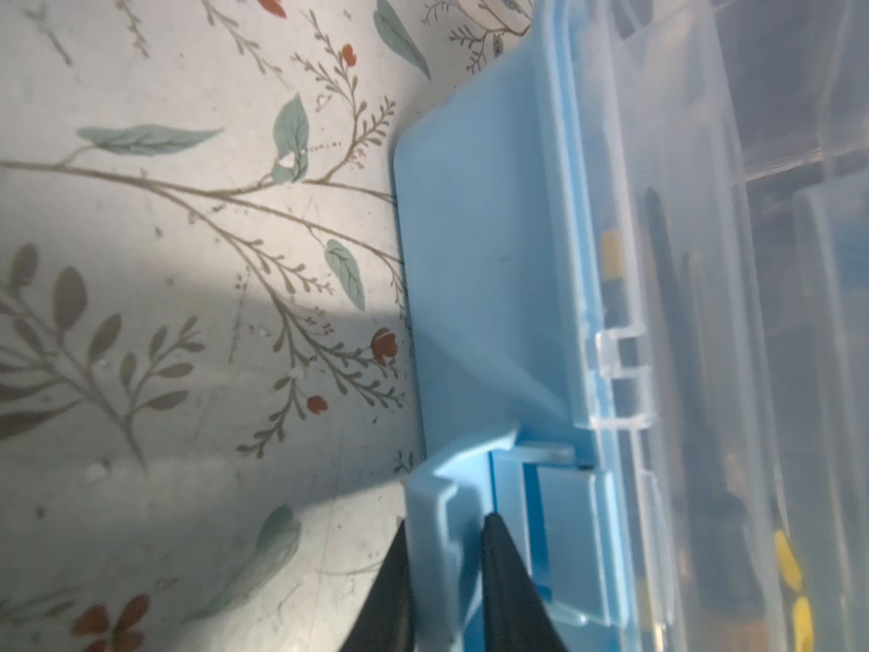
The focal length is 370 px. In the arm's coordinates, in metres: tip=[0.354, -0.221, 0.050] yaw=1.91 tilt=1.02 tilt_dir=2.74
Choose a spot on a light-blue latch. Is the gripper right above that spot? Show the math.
Light-blue latch: pixel (452, 496)
Going straight down, the gripper lands at: (362, 513)
Gap right in the image ≈ -0.016 m (as if seen from straight overhead; perspective puts the point's pixel right of the landing spot)
Gap up in the image ≈ 0.013 m
Image right, in the arm's axes = (cos(yaw), sin(yaw)) = (cos(1.91), sin(1.91)) = (-0.333, 0.943)
Image up, in the arm's axes = (-sin(yaw), cos(yaw)) = (-0.943, -0.333)
Move = gap right * image right + gap up * image up = -0.016 * (-0.333, 0.943) + 0.013 * (-0.943, -0.333) = (-0.007, -0.019) m
New position = tip + move = (0.354, -0.221) + (-0.007, -0.019) = (0.347, -0.240) m
Length of the move = sqrt((-0.007)^2 + (-0.019)^2) = 0.02025 m
Lined up (within 0.02 m)? 0.02025 >= 0.02, so no
